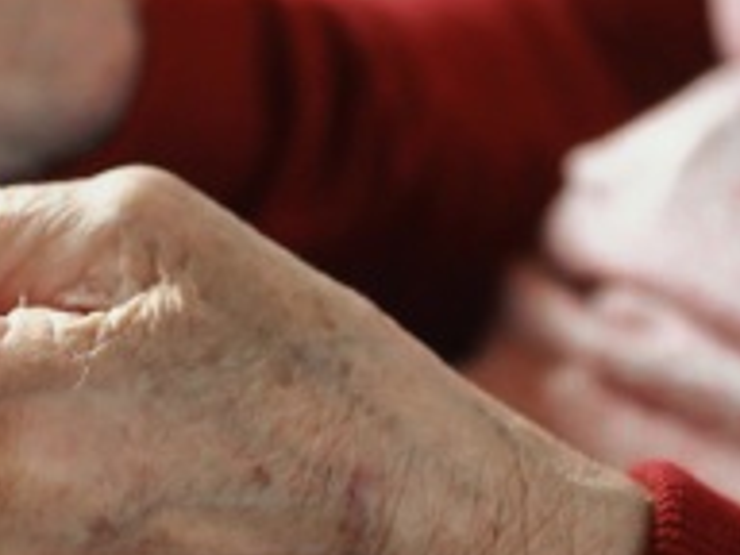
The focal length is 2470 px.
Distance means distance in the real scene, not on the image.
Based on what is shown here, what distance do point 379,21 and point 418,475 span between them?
413 mm

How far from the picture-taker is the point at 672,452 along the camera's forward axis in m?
0.76

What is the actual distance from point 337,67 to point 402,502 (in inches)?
15.1

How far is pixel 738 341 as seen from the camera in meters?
0.76

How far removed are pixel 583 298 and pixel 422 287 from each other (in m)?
0.08

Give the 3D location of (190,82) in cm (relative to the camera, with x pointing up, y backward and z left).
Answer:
(6, -81, 6)

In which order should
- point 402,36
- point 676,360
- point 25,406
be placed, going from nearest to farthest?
point 25,406
point 676,360
point 402,36

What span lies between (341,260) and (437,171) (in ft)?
0.15

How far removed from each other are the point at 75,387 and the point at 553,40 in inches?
19.7

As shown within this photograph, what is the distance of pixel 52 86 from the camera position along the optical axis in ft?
2.56

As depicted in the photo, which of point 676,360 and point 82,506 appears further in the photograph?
point 676,360

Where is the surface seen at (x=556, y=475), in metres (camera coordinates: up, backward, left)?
(-0.04, -0.54, -0.04)

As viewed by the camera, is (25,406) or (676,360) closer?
(25,406)

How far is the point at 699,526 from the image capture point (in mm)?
548

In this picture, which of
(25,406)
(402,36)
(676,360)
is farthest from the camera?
(402,36)

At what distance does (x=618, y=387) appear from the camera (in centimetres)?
79

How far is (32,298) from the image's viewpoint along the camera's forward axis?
501mm

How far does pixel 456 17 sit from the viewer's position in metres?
0.93

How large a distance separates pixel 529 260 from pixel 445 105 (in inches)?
2.5

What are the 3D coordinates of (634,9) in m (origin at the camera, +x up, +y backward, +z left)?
(0.10, -0.96, -0.10)

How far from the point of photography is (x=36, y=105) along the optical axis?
2.56 feet

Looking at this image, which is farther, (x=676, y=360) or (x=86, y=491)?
(x=676, y=360)

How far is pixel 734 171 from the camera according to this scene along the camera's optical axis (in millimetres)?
777
